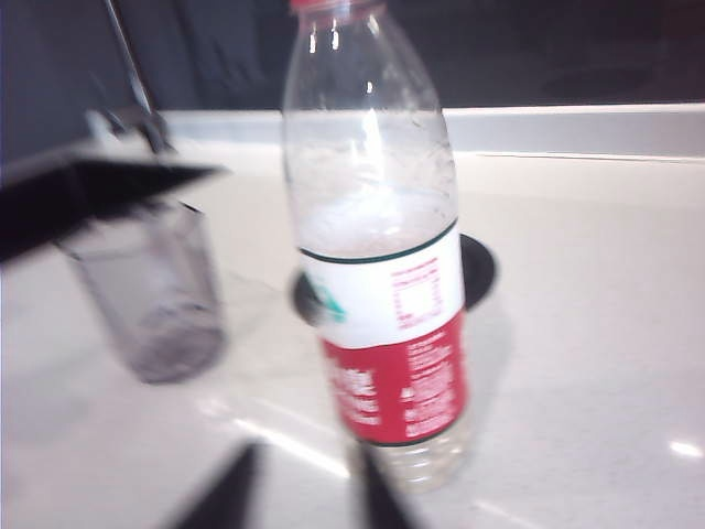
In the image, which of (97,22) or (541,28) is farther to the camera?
(97,22)

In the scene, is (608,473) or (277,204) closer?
(608,473)

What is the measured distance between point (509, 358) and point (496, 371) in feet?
0.049

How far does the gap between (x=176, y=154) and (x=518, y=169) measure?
0.627m

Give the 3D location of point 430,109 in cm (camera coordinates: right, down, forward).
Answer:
(2.3, -5.0, 16.4)

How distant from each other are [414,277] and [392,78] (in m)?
0.065

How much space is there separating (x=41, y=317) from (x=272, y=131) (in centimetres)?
49.7

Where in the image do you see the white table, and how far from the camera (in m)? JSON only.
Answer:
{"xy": [595, 332], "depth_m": 0.313}

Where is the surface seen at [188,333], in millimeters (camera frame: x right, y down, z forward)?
(-108, 45, 319)

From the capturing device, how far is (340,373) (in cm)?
20.5

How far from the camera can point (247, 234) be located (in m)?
0.539

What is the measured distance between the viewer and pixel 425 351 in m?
0.190

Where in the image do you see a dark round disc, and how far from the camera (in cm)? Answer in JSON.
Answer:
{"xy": [479, 270], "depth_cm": 39.5}

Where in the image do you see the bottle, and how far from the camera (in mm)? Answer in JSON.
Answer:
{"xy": [380, 277], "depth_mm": 171}

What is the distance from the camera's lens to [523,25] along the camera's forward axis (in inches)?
22.47

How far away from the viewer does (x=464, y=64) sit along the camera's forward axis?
0.629m

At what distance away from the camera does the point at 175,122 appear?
3.135ft

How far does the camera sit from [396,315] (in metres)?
0.179

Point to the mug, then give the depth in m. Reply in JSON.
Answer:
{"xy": [149, 303], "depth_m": 0.296}

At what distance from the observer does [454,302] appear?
0.191 metres

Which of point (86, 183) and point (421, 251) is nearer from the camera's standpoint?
point (421, 251)
